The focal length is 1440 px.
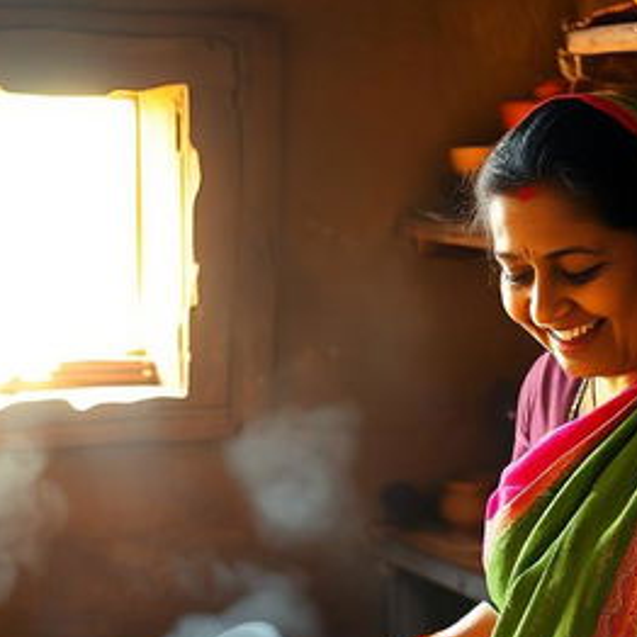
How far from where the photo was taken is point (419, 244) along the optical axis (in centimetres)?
480

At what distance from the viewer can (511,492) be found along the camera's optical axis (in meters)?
2.31

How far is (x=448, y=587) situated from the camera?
4.44 metres

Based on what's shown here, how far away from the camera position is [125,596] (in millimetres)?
4474

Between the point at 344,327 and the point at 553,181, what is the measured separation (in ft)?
8.83

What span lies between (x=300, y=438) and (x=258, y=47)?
1.24 meters

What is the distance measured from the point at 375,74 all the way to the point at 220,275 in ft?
2.73

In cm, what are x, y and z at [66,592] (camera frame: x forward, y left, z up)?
(439, 78, -85)

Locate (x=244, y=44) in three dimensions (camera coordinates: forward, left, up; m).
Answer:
(4.48, 0.23, 0.82)

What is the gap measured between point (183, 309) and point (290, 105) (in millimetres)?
725

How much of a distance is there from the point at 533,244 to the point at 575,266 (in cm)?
7

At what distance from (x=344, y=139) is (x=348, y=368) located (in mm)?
736

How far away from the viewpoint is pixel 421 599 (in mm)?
4724

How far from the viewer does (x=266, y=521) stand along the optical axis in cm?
469

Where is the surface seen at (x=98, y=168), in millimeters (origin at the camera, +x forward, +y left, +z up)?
(4761, 723, 487)

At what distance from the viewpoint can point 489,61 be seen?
492 cm

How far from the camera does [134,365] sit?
15.2 feet

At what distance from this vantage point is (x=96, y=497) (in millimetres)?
4407
